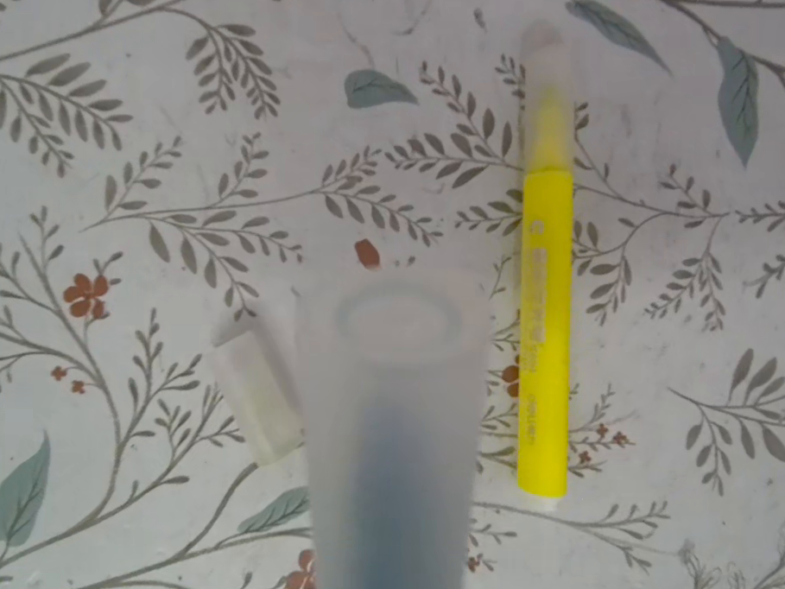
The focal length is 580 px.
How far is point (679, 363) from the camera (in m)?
0.196
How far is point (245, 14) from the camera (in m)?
0.176
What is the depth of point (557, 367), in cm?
17.8
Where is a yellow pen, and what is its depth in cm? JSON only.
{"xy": [544, 229], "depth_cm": 17.8}
